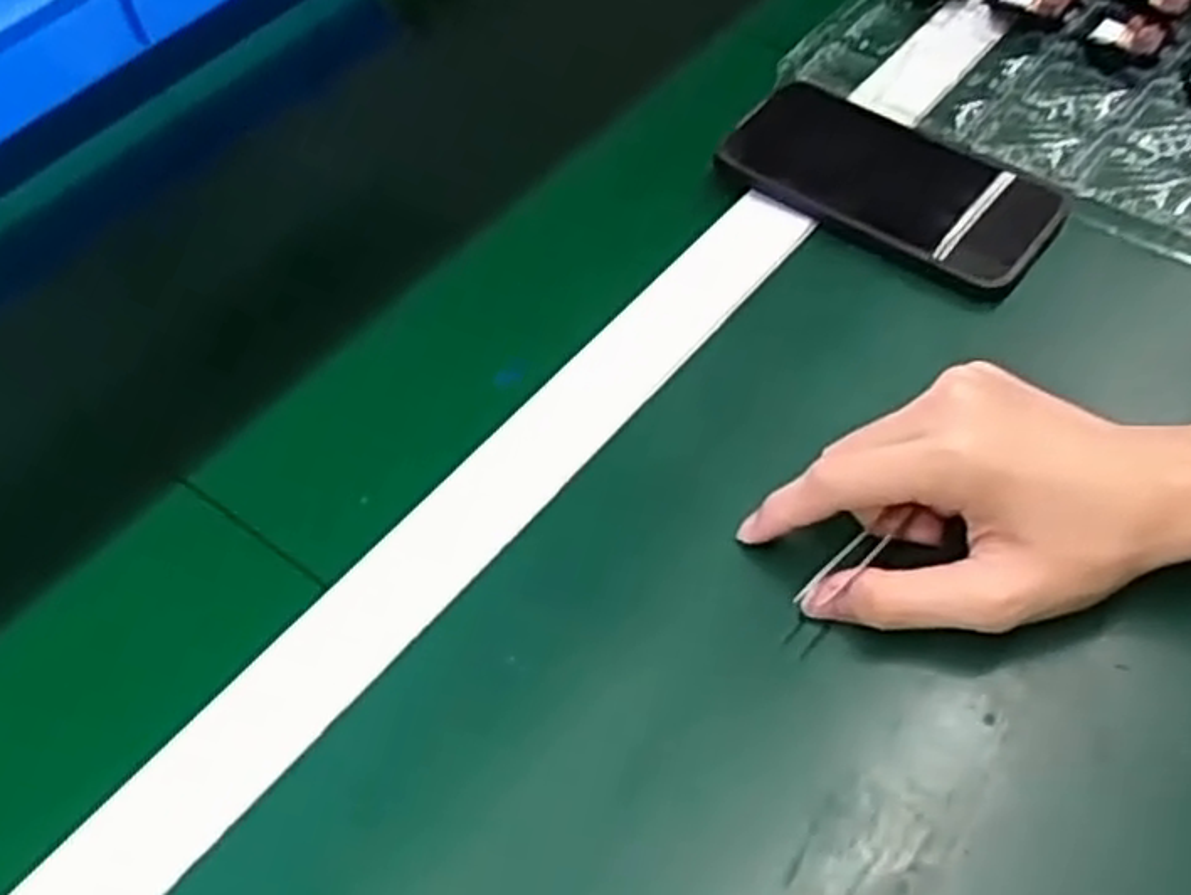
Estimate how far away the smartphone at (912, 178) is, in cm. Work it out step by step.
Opposite edges: (747, 115), (1040, 253)
Real span across the view ≈ 15.9 cm
Apparent span = √((1040 − 747)² + (253 − 115)²) = 324 px
Focal length ≈ 1190 px
Distance = focal length × real span / apparent span = 1190 × 15.9 / 324 = 58.4 cm
